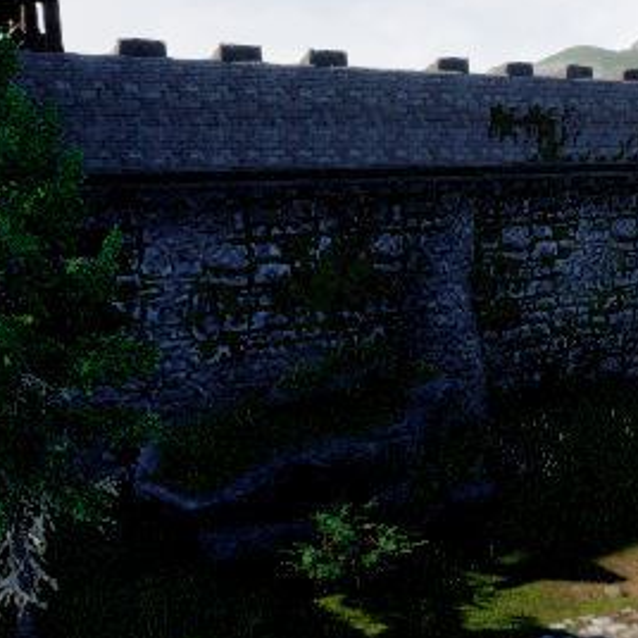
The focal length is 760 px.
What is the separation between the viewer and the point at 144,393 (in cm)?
1985

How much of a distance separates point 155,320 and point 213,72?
6211mm

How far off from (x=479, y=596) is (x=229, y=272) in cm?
1065

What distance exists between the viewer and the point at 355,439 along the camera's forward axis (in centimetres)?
1630

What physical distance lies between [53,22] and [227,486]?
1122 centimetres

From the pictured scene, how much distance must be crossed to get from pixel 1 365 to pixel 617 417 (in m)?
19.5

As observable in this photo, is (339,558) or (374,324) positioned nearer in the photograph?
(339,558)

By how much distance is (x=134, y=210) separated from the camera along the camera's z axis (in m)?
19.0

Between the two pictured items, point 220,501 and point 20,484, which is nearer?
point 20,484

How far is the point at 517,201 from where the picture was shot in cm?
2464

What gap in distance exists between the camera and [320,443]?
16.0m

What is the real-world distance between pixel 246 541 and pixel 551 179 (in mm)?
16401

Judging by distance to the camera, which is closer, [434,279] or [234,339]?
[234,339]

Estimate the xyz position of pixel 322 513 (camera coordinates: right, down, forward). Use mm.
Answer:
(58, 3781, 14397)

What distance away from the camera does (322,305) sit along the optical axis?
2202cm

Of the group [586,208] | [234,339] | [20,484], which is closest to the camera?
[20,484]

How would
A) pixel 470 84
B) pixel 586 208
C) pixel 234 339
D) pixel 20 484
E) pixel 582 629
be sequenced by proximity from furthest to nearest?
pixel 586 208 > pixel 470 84 > pixel 234 339 > pixel 582 629 > pixel 20 484

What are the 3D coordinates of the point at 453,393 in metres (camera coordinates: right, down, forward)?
(4.01, 2.33, 22.75)

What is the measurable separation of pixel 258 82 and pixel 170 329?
6.59 m

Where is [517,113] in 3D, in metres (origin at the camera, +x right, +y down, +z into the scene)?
(5.94, -6.06, 23.60)

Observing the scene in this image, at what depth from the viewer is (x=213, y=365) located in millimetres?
20672

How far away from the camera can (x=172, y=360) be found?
20.1 metres

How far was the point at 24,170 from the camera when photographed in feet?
34.5
